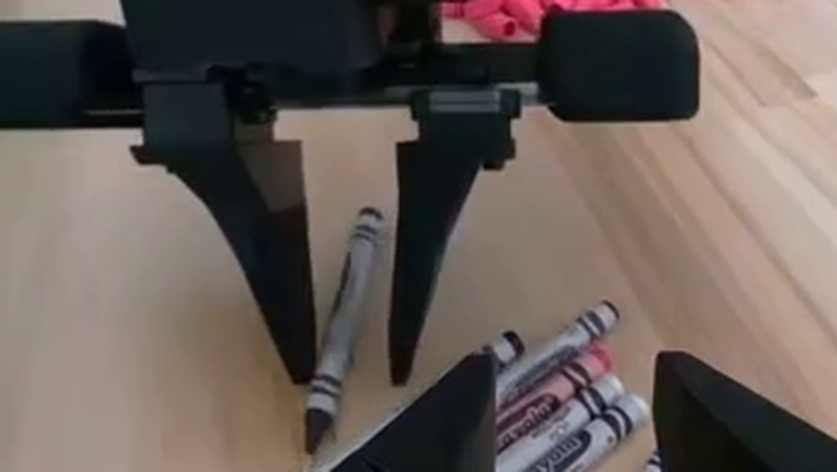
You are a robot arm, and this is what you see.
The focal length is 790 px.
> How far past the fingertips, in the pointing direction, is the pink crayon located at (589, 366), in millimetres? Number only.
109
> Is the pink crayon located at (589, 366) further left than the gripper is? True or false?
False.
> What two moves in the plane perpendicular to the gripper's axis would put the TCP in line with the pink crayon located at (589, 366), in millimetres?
right by 13, down by 59
